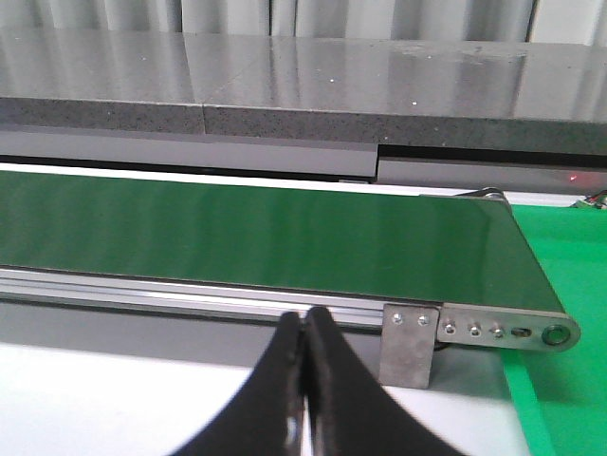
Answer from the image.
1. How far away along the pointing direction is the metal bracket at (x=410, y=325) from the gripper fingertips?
About 15.8 centimetres, forward only.
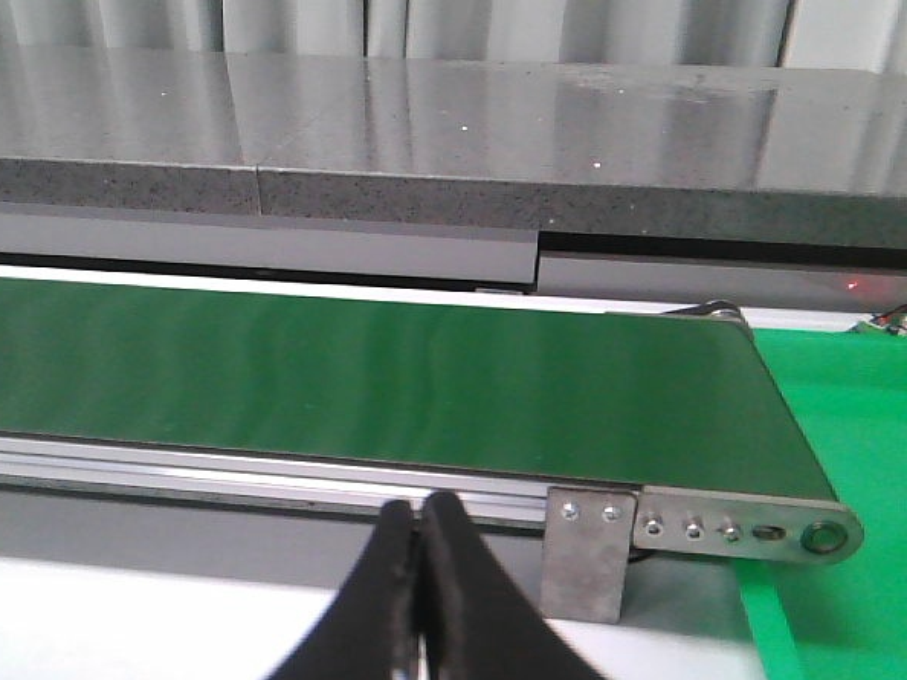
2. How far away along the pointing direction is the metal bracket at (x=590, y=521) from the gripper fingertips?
About 15.8 centimetres, forward only.
